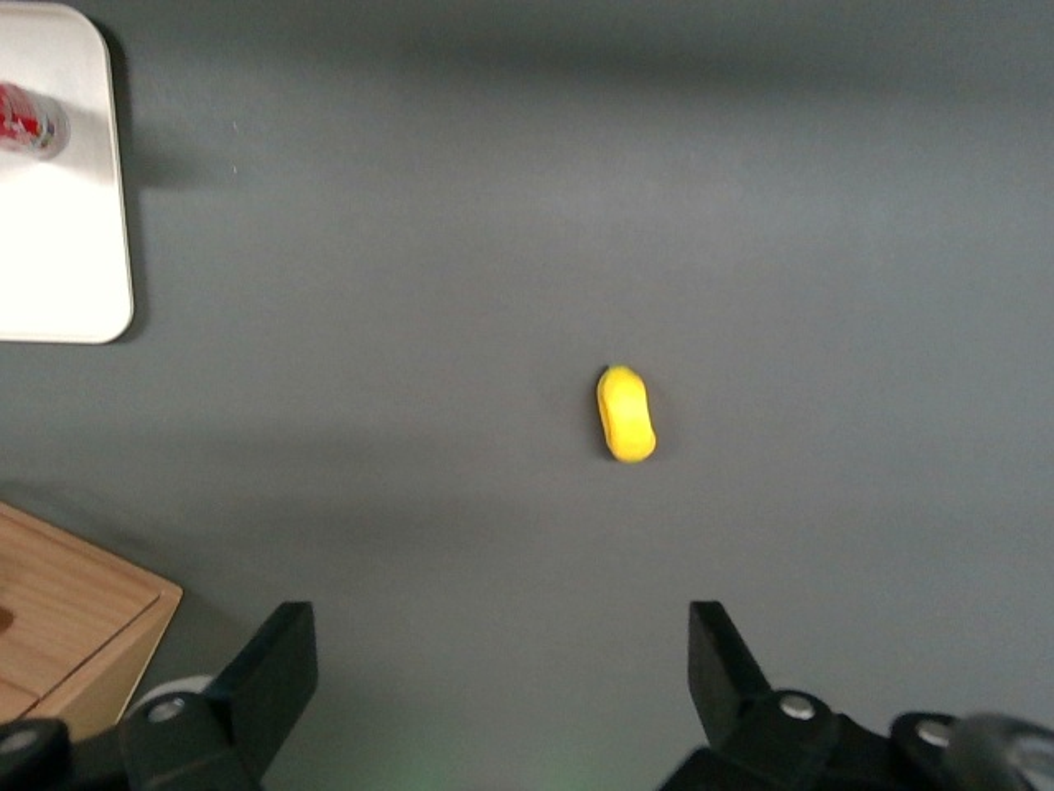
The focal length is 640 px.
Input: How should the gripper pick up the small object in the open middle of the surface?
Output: Close the jaws gently across its narrow middle, from the left and right sides.
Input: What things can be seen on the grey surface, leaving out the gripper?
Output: White tray, red-and-white can-like object, yellow object, wooden box
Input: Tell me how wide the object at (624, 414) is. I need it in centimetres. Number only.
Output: 4.2
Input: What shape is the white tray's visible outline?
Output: Rectangular with rounded corners
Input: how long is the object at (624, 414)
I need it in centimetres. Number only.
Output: 8.8
